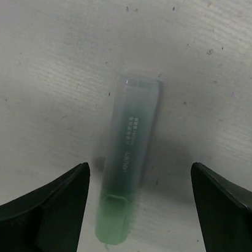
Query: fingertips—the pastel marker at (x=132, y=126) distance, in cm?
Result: 2.4
